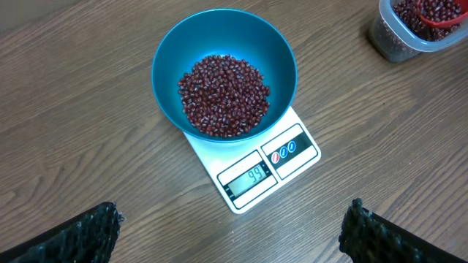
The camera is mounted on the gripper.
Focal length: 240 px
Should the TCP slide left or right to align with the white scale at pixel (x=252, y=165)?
Right
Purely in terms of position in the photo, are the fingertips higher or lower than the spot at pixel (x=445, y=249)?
Higher
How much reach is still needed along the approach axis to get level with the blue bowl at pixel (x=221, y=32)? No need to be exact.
27 cm
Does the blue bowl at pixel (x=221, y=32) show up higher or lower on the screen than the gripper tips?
Higher
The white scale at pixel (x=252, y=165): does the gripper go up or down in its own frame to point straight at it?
Down
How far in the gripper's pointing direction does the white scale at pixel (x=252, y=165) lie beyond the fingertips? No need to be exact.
20 cm
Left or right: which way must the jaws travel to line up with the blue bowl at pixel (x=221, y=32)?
Left
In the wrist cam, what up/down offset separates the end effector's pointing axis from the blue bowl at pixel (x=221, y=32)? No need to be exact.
5 cm up
